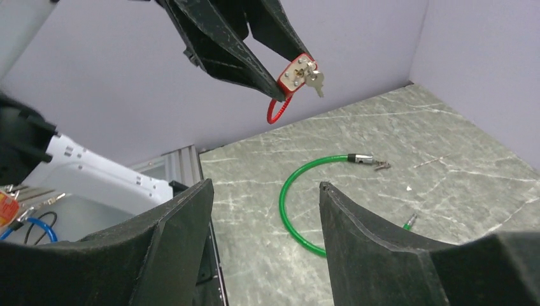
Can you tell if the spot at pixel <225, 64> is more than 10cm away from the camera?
yes

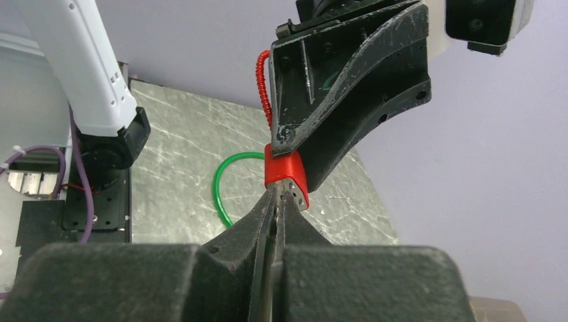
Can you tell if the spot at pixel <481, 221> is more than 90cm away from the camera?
no

